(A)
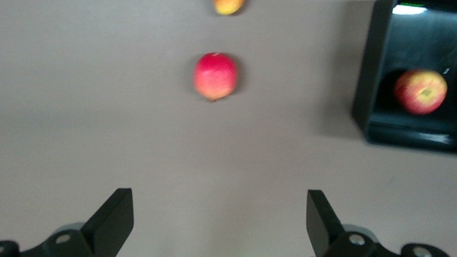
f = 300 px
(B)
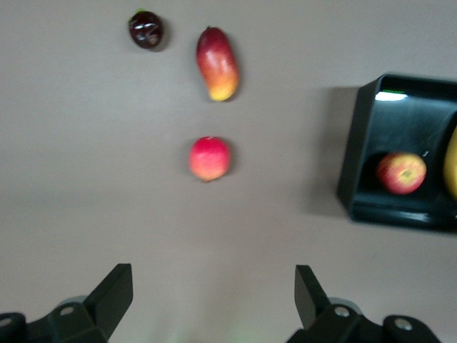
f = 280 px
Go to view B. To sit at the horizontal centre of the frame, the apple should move left.
